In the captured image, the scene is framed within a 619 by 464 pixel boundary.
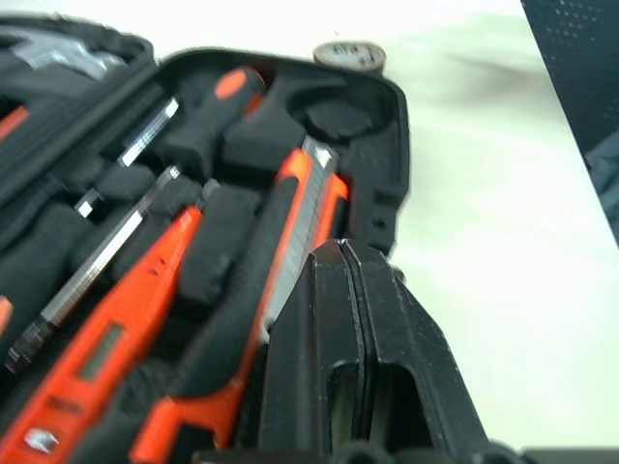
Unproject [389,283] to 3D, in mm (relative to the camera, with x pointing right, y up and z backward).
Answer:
(15, -9, -71)

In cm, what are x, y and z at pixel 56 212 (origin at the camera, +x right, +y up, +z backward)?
(-9.0, 0.8, -13.5)

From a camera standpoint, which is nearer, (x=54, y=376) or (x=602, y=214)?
(x=54, y=376)

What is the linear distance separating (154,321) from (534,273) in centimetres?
14.7

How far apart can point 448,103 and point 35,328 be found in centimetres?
24.9

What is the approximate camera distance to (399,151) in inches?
6.63

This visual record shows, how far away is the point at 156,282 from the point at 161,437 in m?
0.051

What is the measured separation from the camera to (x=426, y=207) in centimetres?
18.1

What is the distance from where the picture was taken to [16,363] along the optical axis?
10.5cm

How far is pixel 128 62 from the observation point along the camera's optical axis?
0.216 m

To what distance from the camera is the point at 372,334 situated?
60mm

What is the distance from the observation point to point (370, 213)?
0.139 metres

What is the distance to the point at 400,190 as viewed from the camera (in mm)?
147

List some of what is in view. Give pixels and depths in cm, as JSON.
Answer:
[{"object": "orange-black utility knife", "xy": [302, 217], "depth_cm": 13.9}, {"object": "slim orange tester pen", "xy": [115, 333], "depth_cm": 11.0}]

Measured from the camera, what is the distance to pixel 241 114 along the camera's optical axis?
19.0cm

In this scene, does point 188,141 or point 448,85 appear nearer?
point 188,141

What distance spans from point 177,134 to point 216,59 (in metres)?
0.079

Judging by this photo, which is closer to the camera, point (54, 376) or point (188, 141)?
point (54, 376)
